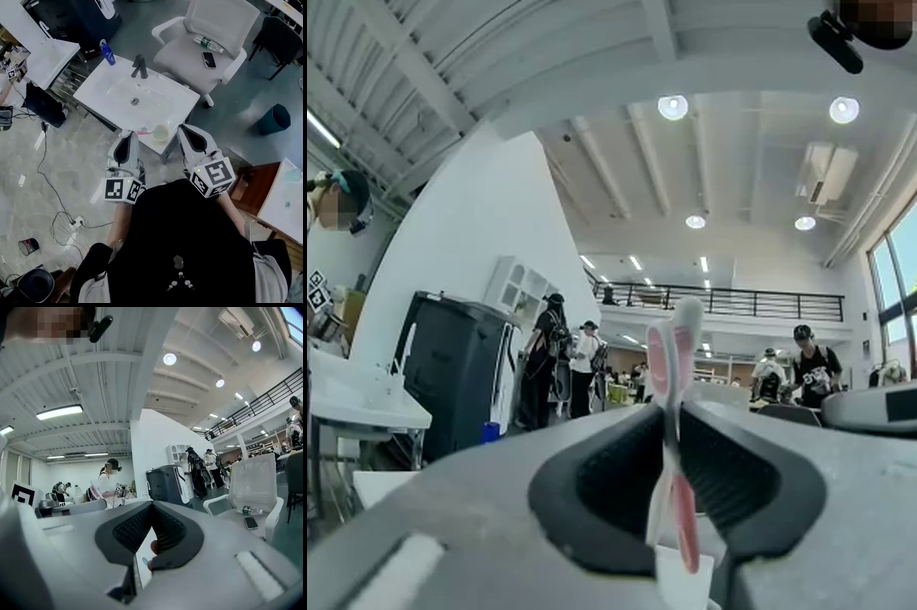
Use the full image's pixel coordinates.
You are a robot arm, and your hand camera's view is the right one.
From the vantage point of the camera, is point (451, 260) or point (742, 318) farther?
point (742, 318)

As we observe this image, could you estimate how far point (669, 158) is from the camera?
4979 mm

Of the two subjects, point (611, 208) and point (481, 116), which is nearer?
point (481, 116)

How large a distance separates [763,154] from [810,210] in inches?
84.39

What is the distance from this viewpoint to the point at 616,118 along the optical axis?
4.35 meters

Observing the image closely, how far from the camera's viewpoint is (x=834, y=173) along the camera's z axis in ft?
9.07

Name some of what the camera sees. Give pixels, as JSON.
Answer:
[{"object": "toothbrush", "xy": [671, 364]}]

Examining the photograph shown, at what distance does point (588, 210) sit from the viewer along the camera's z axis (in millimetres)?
7674

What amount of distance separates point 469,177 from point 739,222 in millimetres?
6788

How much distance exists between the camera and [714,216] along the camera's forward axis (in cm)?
618.4

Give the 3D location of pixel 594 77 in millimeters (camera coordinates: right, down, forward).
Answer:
(-177, -1327, 1037)

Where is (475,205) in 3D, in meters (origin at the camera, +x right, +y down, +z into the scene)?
(-1.512, -1.029, 2.308)

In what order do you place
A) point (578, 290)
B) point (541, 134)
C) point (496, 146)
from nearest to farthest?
point (496, 146)
point (578, 290)
point (541, 134)

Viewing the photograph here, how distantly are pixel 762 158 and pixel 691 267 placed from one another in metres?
3.71

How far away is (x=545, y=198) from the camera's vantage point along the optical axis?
10.815ft

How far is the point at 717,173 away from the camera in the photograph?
4.78m

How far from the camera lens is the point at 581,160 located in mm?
5686

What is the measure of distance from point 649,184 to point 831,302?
609.9 centimetres
